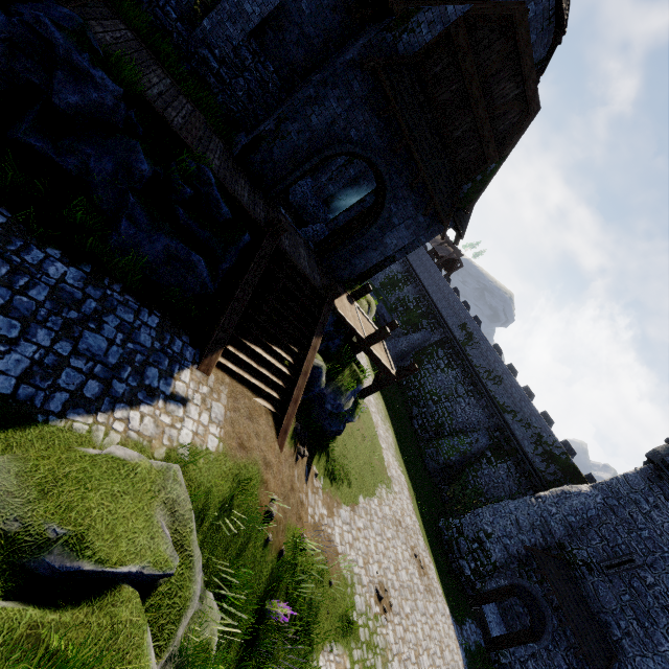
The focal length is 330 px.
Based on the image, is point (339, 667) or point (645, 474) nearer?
point (339, 667)

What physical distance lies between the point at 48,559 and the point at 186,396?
349cm

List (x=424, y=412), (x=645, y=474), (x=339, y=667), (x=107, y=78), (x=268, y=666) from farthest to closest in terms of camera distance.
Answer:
(x=424, y=412) → (x=645, y=474) → (x=339, y=667) → (x=268, y=666) → (x=107, y=78)

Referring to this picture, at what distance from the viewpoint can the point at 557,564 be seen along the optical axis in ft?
65.2

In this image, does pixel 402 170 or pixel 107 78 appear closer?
pixel 107 78

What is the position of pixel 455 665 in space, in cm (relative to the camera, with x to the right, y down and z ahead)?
(547, 1499, 1516)

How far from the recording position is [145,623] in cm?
388

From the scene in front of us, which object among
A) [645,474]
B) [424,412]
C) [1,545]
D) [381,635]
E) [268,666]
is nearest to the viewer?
[1,545]

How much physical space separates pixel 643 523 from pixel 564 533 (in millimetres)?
4069

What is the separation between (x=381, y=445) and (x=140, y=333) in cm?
1761

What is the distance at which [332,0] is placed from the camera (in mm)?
10656

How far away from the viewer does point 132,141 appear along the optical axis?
21.1 feet

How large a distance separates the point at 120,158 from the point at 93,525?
20.6 feet

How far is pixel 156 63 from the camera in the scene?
8.86m

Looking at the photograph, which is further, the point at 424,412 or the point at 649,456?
the point at 424,412

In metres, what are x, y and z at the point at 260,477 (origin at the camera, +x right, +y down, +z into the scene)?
(-1.74, 3.36, 7.89)

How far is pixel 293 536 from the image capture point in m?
9.24

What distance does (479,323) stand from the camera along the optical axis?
1596 inches

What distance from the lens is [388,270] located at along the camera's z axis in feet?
162

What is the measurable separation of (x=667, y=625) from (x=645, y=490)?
6414 millimetres

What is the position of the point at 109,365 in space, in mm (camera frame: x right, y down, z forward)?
(-3764, 515, 5590)

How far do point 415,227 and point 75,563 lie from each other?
1320cm

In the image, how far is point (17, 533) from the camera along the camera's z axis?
3.37m
